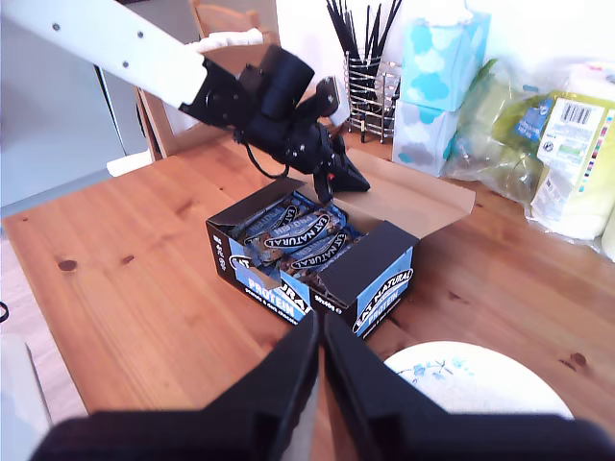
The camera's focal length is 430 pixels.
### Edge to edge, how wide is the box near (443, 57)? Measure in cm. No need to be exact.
About 13 centimeters.

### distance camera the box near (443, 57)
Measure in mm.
About 667 millimeters.

